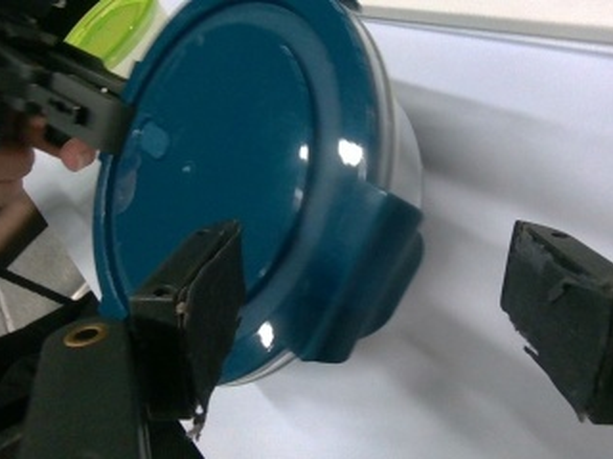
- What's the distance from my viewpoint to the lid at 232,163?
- That's 143 mm.
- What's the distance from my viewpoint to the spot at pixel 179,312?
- That's 68 mm.
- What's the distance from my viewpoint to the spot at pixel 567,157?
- That's 167 mm.
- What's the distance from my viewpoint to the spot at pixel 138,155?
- That's 179 mm.
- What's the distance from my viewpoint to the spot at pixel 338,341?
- That's 111 mm.
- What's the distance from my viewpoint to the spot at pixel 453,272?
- That's 170 mm.
